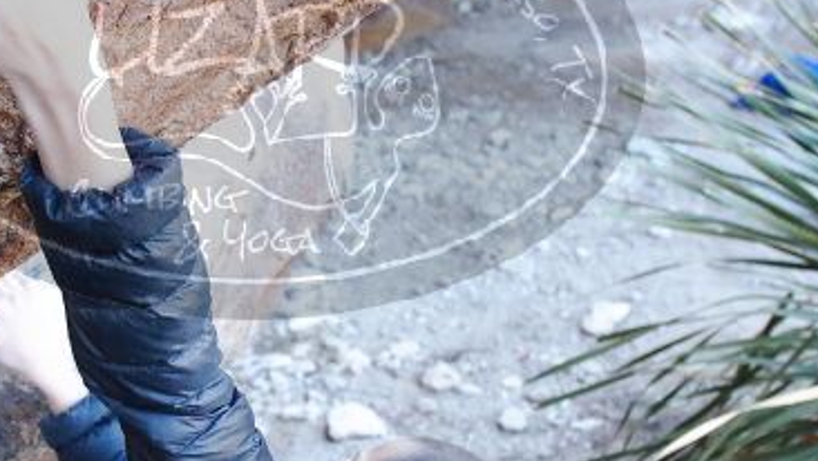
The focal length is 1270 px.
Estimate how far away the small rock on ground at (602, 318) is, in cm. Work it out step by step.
Endpoints: (582, 318), (627, 318)
Physical size ≈ 11.7 cm
Apparent size = 627 - 582 = 45 px
Depth = focal length × physical size / apparent size = 1270 × 11.7 / 45 = 330.2 cm
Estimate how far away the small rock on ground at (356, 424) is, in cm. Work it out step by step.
Endpoints: (324, 433), (387, 424)
Physical size ≈ 15.1 cm
Apparent size = √((387 - 324)² + (433 - 424)²) = 64 px
Depth = focal length × physical size / apparent size = 1270 × 15.1 / 64 = 299.6 cm
